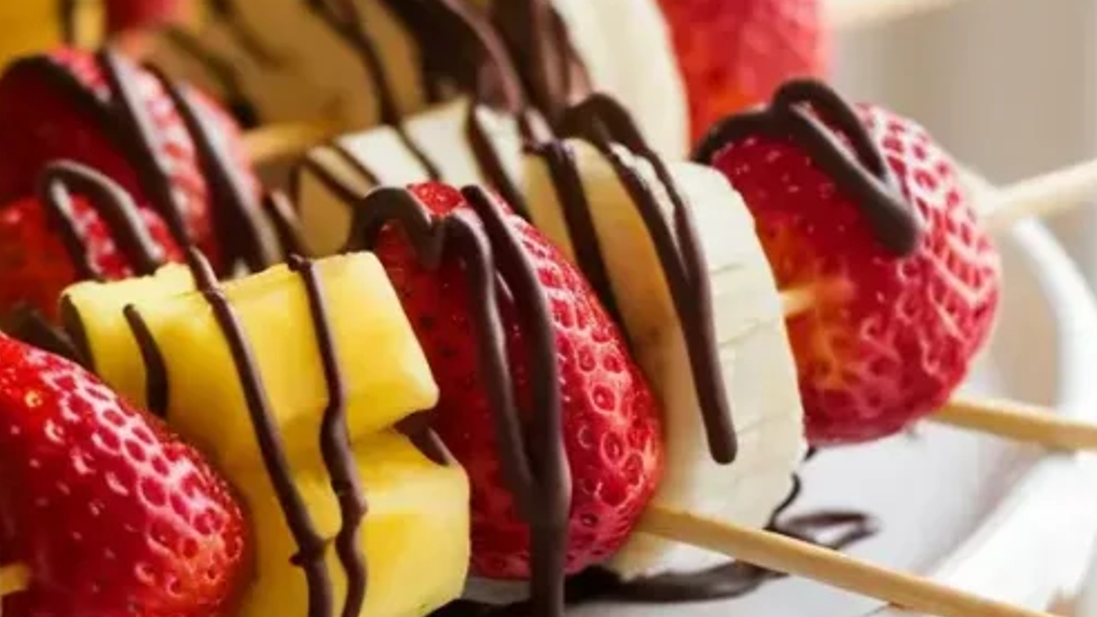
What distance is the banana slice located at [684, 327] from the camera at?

37.2 centimeters.

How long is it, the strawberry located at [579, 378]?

It comes to about 3.4 centimeters.

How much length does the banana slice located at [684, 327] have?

About 3.4 centimeters, I think.

